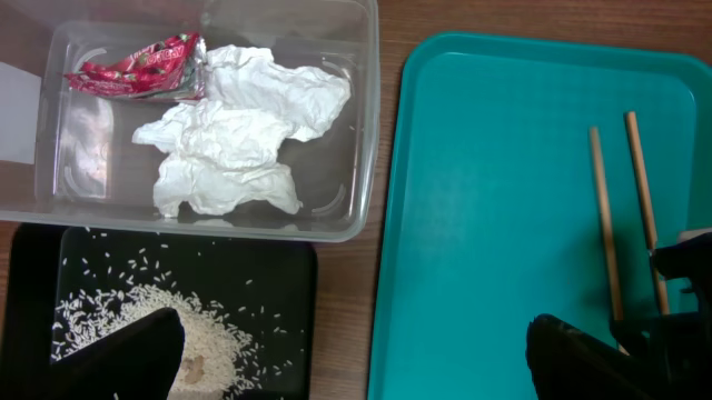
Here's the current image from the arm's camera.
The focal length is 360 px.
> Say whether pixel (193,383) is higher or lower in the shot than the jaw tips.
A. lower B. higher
A. lower
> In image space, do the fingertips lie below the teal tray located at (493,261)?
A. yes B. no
A. yes
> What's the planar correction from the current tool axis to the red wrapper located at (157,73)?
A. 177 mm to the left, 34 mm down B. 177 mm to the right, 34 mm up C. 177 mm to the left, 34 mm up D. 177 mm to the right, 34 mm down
C. 177 mm to the left, 34 mm up
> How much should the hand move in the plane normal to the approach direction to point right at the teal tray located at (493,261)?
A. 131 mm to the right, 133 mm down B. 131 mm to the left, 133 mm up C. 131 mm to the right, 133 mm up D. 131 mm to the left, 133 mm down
A. 131 mm to the right, 133 mm down
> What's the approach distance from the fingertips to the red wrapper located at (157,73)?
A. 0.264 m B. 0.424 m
A. 0.264 m
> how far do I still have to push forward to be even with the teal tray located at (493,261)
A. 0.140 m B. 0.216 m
B. 0.216 m
